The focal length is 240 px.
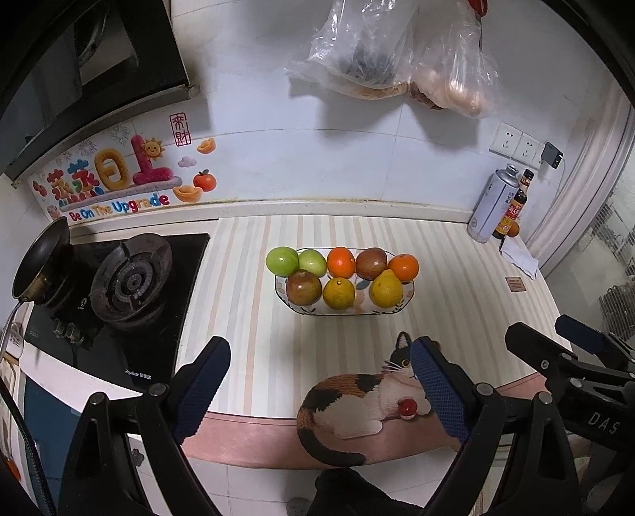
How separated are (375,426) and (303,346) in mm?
189

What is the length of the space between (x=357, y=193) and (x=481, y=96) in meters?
0.38

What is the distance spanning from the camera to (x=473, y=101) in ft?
0.92

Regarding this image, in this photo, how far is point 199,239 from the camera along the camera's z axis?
0.56 meters

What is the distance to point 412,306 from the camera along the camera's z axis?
0.47 m

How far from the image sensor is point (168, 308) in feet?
1.42

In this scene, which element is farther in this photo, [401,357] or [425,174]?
[425,174]

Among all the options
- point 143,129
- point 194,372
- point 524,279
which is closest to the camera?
point 194,372

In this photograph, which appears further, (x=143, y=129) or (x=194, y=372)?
(x=143, y=129)

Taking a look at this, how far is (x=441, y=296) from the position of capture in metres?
0.49

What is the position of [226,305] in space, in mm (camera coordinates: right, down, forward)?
(-183, 70, 454)

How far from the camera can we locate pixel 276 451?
299 mm

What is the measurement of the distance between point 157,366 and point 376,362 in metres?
0.41

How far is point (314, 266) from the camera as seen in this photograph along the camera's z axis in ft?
1.51

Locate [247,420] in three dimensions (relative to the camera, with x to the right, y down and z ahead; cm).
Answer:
(-11.7, 24.4, 32.7)

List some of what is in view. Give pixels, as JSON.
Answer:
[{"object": "hanging plastic bags", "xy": [397, 55]}]

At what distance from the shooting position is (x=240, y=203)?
0.58 meters

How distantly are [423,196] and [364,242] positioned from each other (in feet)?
0.71
